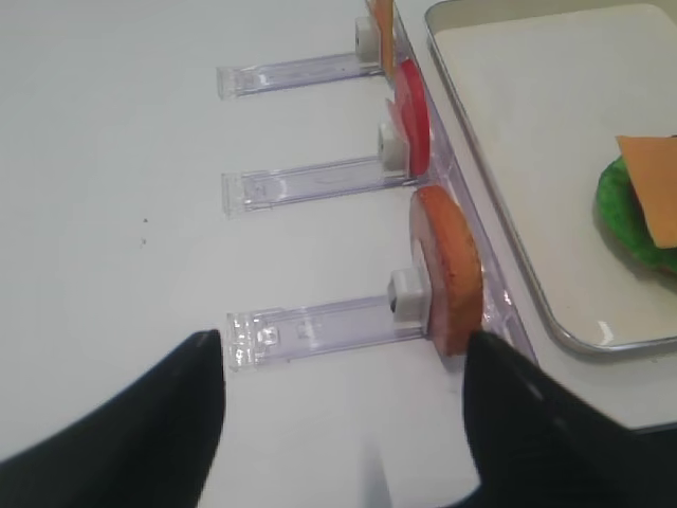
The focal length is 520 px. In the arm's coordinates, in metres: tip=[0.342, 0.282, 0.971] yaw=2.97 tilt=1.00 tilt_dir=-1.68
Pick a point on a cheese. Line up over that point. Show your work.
Cheese: pixel (650, 158)
Where the gripper would land: (375, 496)
Error right in the picture ≈ 0.188 m
Error up in the picture ≈ 0.188 m
Picture right, in the arm's axes = (cos(yaw), sin(yaw)) = (cos(2.97), sin(2.97)) = (-0.985, 0.171)
Picture up, in the arm's axes = (-sin(yaw), cos(yaw)) = (-0.171, -0.985)
Move = error right × picture right + error up × picture up = 0.188 × (-0.985, 0.171) + 0.188 × (-0.171, -0.985) = (-0.217, -0.153) m
Goal = tip + move = (0.342, 0.282) + (-0.217, -0.153) = (0.125, 0.129) m
Length of the move = √((-0.217)² + (-0.153)²) = 0.266 m
Lined up to begin with (within 0.02 m)? 0.266 ≥ 0.02, so no
